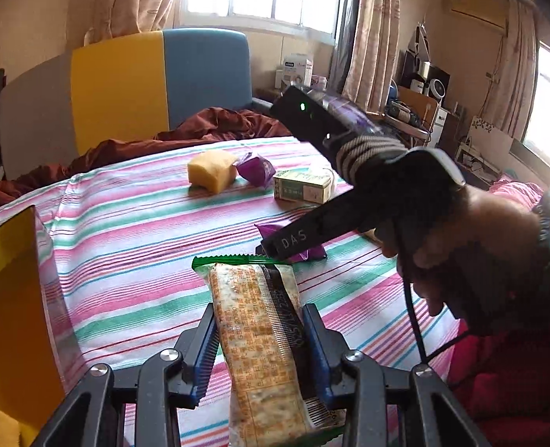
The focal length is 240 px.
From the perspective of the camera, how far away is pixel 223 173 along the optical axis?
12.21 inches

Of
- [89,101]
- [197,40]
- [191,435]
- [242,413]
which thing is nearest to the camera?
[242,413]

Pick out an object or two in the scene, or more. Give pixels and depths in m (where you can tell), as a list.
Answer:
- green-edged cracker packet [262, 344]: 0.092 m
- open box [11, 285]

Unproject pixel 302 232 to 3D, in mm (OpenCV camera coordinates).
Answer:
(16, 5, 139)

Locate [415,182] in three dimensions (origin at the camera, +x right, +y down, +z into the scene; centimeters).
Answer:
(6.5, -2.0, 9.8)

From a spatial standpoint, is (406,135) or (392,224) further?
(406,135)

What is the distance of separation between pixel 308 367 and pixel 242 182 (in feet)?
0.96

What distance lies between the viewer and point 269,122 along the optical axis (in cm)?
71.9

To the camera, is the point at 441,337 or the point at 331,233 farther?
the point at 441,337

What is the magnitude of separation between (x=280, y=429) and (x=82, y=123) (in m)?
1.00

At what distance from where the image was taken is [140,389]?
0.167 ft

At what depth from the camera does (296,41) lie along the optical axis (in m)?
1.20

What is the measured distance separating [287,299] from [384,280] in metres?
0.15

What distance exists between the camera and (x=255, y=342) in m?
0.09

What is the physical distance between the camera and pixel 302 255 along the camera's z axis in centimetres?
23.3

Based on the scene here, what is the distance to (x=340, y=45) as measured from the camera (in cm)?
129.8

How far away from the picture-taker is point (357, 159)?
11.5 cm

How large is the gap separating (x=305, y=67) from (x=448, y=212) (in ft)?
4.24
